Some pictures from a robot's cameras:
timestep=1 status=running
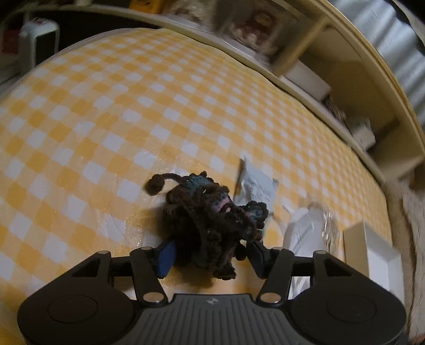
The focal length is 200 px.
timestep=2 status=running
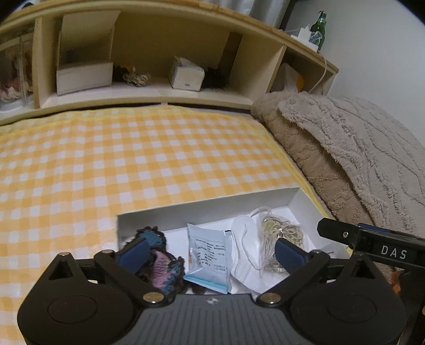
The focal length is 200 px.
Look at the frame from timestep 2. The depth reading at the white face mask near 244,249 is 11.0in.
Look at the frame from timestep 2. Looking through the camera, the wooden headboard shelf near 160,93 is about 19.6in away.
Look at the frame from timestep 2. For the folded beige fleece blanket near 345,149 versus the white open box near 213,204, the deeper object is the folded beige fleece blanket.
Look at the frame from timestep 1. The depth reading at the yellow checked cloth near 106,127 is 7.1in.
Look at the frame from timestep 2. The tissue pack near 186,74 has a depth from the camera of 20.6in.
